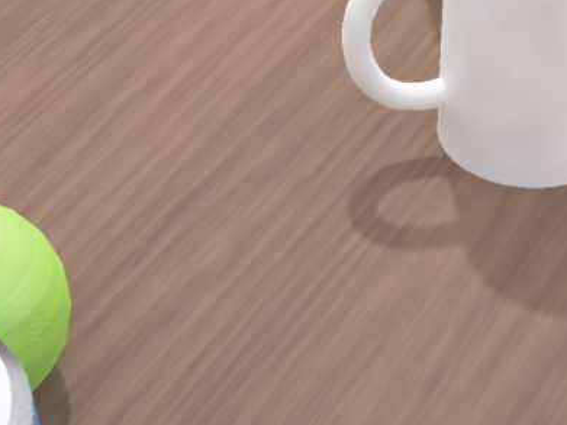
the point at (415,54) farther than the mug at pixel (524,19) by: 11.1 cm
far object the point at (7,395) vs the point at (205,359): the point at (205,359)
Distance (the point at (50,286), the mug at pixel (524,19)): 17.9 cm
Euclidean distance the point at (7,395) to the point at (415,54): 31.7 cm
